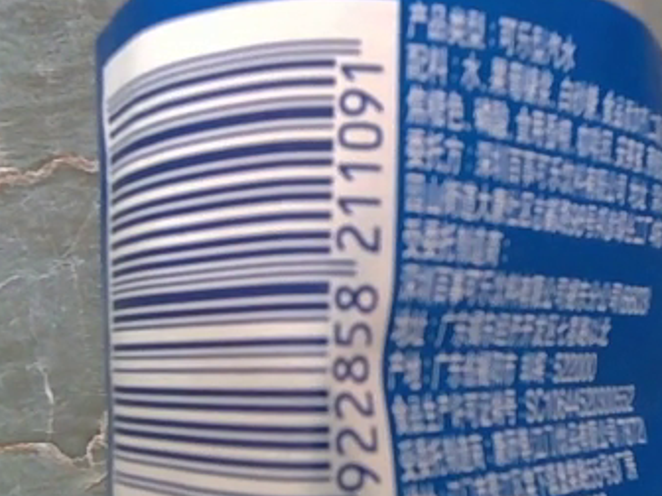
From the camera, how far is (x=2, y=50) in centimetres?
12.1

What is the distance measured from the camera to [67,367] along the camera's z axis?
11.3 cm

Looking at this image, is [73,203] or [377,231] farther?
[73,203]

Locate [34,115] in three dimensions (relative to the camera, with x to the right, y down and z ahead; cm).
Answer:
(-4.3, -1.9, 11.9)

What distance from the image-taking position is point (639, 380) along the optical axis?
5.9 cm

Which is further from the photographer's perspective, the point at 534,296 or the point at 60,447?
the point at 60,447

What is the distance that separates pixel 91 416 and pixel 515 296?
0.253 ft

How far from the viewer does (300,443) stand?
50mm

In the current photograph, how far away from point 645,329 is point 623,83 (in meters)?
0.020

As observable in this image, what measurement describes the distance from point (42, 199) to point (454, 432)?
0.279 ft

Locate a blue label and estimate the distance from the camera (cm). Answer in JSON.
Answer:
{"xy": [398, 339], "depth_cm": 5.1}

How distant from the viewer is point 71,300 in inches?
4.50

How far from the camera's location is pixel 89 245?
4.54 inches

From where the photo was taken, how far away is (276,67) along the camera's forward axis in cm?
5.4

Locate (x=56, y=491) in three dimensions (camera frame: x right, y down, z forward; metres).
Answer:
(-0.038, 0.034, 0.110)

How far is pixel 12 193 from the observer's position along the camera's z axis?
0.117m

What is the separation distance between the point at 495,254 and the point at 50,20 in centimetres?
9.2
